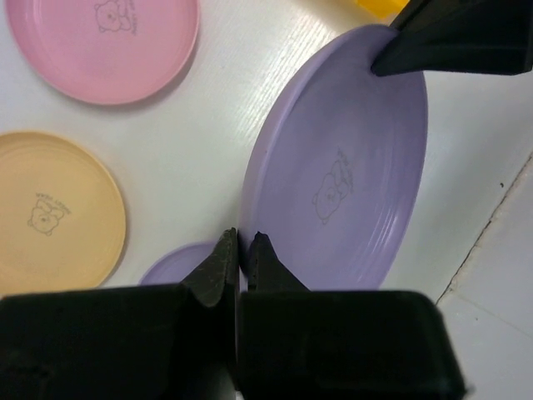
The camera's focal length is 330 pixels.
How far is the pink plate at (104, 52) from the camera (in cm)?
34.8
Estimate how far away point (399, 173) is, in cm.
24.9
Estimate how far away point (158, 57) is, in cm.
36.5
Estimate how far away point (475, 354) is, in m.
0.43
